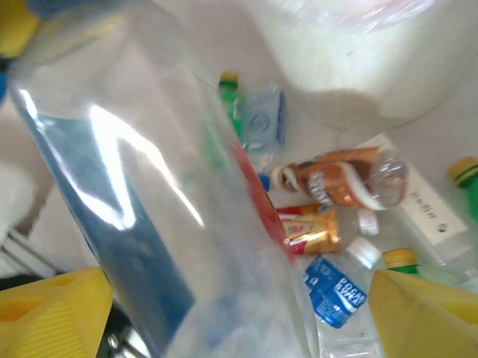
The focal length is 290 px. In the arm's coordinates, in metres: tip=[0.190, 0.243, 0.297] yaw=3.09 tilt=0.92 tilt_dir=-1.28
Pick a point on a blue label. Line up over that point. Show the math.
Blue label: at (336, 297)
Going straight down, the gripper lands at: (332, 294)
Error right in the image ≈ 0.003 m
Error up in the image ≈ -0.003 m
Image right, in the arm's axes = (cos(yaw), sin(yaw)) = (cos(3.09), sin(3.09)) = (-0.999, 0.052)
Image up, in the arm's axes = (-sin(yaw), cos(yaw)) = (-0.052, -0.999)
Move = error right × image right + error up × image up = 0.003 × (-0.999, 0.052) + (-0.003) × (-0.052, -0.999) = (-0.003, 0.003) m
Goal = tip + move = (0.190, 0.243) + (-0.003, 0.003) = (0.187, 0.246) m
Distance to move = √((-0.003)² + 0.003²) = 0.004 m
Lined up to begin with (within 0.02 m)? 0.004 < 0.02, so yes
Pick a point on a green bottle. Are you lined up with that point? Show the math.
Green bottle: at (229, 93)
Going straight down, the gripper lands at: (332, 294)
Error right in the image ≈ -0.121 m
Error up in the image ≈ 0.280 m
Image right, in the arm's axes = (cos(yaw), sin(yaw)) = (cos(3.09), sin(3.09)) = (-0.999, 0.052)
Image up, in the arm's axes = (-sin(yaw), cos(yaw)) = (-0.052, -0.999)
Move = error right × image right + error up × image up = -0.121 × (-0.999, 0.052) + 0.280 × (-0.052, -0.999) = (0.106, -0.286) m
Goal = tip + move = (0.190, 0.243) + (0.106, -0.286) = (0.296, -0.043) m
Distance to move = √(0.106² + (-0.286)²) = 0.305 m
Lined up (within 0.02 m)? 0.305 ≥ 0.02, so no
